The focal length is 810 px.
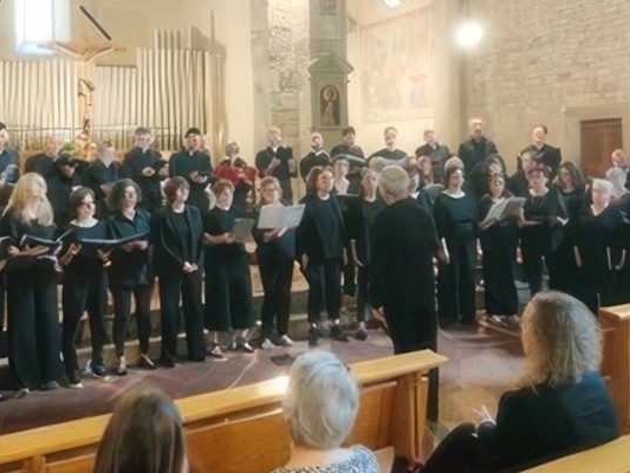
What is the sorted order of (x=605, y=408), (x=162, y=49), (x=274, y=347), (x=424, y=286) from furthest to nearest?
1. (x=162, y=49)
2. (x=274, y=347)
3. (x=424, y=286)
4. (x=605, y=408)

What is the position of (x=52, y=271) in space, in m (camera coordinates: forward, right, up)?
(5.46, -1.78, -0.24)

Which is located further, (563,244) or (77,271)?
(563,244)

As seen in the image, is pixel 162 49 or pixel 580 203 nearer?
pixel 580 203

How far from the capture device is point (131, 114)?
13.6 m

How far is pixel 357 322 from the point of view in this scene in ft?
24.5

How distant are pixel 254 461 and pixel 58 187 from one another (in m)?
5.26

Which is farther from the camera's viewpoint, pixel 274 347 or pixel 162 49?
pixel 162 49

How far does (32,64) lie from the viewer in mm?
12831

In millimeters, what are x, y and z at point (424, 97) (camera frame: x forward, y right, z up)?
(16382, 2199, 2782)

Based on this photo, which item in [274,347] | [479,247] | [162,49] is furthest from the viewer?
[162,49]

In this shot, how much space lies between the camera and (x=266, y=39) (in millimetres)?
12515

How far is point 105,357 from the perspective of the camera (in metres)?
6.35

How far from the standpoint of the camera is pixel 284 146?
35.7 ft

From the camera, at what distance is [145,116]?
44.8 feet

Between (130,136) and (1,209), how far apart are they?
23.7 ft

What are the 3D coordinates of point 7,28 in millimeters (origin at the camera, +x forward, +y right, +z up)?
(13191, -5029, 3395)

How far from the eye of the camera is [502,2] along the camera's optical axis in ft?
45.3

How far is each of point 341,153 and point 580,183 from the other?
357 cm

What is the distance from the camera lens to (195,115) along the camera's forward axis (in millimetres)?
13924

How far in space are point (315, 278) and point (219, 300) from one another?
886 millimetres

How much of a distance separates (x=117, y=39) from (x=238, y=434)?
12404 mm

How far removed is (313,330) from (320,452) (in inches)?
183
